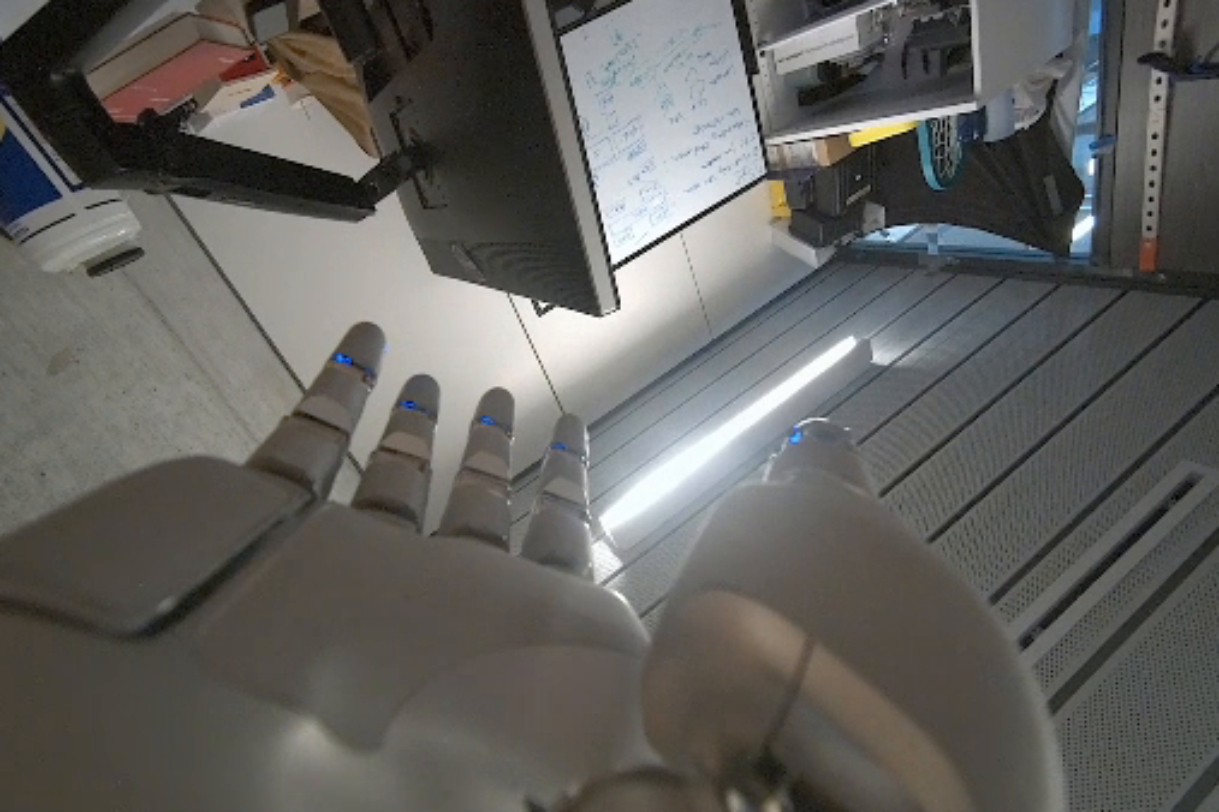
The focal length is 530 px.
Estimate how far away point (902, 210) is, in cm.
230.1
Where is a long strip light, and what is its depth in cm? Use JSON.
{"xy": [669, 476], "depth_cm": 185.8}
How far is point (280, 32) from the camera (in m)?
0.940
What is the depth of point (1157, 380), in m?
1.499
